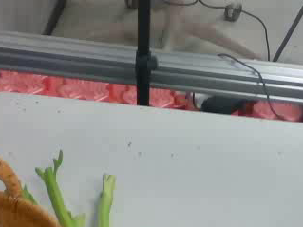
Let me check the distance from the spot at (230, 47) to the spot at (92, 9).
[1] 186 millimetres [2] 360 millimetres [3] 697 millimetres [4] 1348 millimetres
3
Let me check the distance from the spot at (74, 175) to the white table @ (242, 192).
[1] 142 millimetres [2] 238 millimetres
2
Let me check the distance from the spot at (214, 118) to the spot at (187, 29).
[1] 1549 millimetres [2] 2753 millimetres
1
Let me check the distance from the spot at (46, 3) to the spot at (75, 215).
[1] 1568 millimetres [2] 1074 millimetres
1
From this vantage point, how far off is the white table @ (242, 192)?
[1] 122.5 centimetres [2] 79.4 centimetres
2
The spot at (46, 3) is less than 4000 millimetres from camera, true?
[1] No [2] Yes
2
